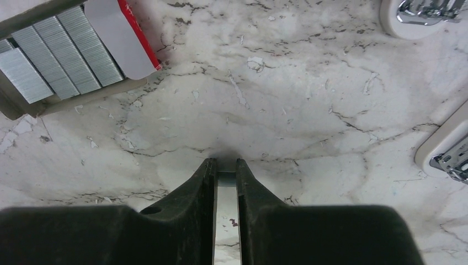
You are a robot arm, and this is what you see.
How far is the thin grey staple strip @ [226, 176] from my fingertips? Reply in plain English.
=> I estimate 1.1cm.
